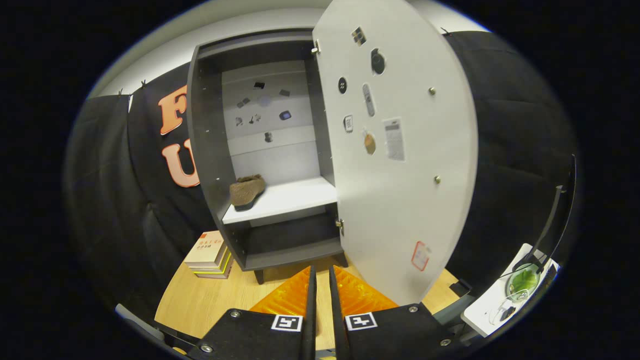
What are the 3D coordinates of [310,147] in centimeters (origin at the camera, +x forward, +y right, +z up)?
(72.5, -3.7, 15.2)

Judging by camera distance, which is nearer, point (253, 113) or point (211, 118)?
point (211, 118)

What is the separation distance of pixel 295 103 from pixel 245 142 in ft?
0.883

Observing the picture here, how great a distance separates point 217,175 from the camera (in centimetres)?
47.3

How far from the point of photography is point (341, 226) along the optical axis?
496 mm

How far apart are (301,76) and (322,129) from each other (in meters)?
0.329

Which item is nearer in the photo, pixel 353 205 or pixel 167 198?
pixel 353 205

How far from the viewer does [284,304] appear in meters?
0.078

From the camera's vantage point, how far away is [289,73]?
0.635 meters

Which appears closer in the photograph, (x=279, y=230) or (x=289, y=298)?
(x=289, y=298)

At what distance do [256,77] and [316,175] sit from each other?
56.3cm

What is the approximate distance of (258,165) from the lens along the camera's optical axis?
2.260 ft

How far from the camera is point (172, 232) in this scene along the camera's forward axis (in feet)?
2.396

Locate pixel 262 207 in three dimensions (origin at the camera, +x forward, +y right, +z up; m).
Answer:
(0.478, -0.162, -0.086)

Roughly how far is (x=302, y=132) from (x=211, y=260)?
0.656 metres

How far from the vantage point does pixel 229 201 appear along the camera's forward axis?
0.512 m

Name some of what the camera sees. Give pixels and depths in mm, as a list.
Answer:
- cabinet (210, 154): 436 mm
- wooden worktop (210, 301): 372 mm
- white shelf (286, 200): 510 mm

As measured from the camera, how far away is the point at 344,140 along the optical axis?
1.207ft
